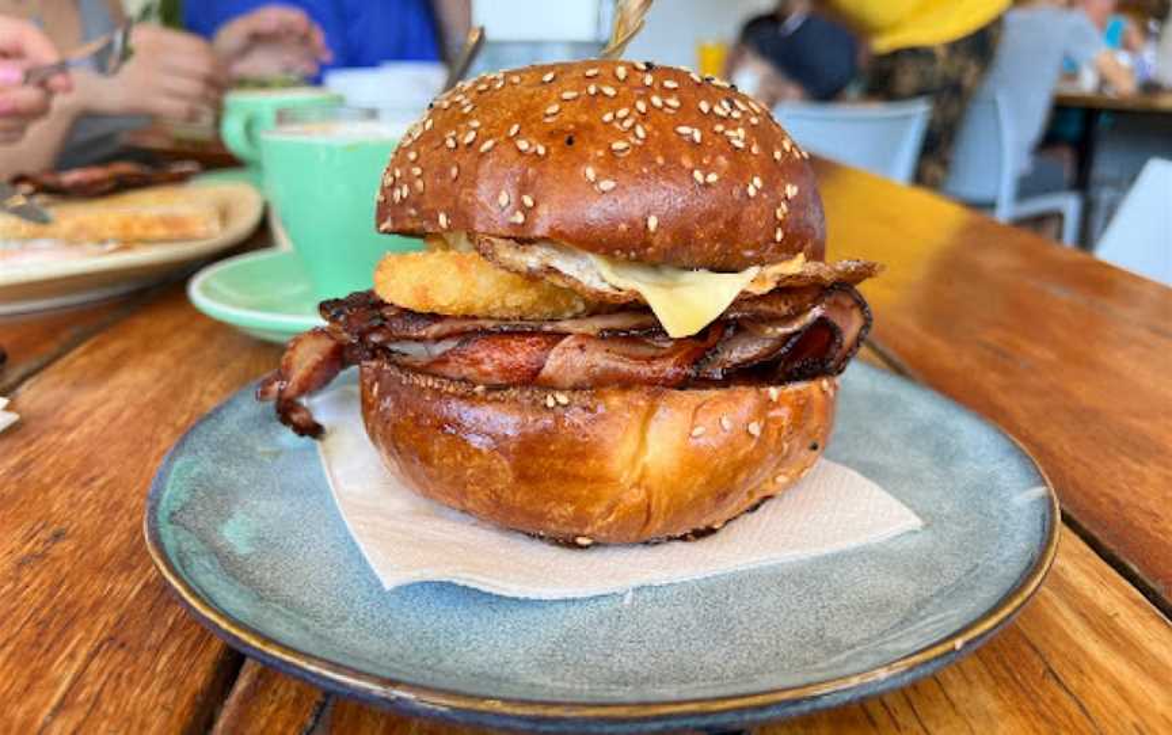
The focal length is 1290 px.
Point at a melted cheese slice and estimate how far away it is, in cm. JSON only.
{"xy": [677, 292], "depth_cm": 32.5}
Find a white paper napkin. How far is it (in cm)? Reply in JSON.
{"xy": [594, 570], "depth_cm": 31.1}
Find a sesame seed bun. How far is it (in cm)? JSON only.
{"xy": [597, 450], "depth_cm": 31.5}
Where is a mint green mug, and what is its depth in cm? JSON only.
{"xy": [331, 191], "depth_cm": 47.6}
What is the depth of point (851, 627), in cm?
28.5
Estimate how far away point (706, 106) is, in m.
0.336
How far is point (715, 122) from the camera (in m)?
0.334
